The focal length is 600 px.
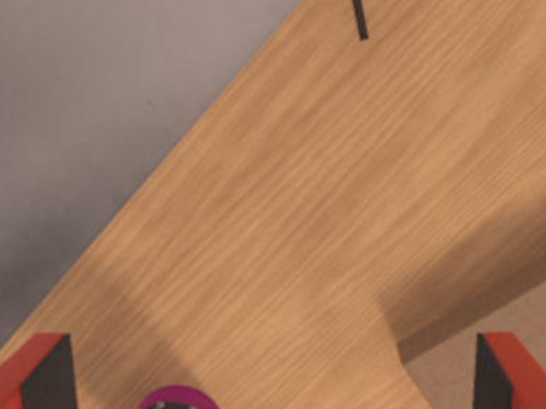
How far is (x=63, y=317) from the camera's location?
0.966 feet

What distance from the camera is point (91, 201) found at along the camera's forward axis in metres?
0.281

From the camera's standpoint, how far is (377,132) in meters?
0.262

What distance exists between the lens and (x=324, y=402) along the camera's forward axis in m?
0.296

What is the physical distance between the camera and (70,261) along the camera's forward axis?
0.289m

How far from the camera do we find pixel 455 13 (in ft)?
0.812
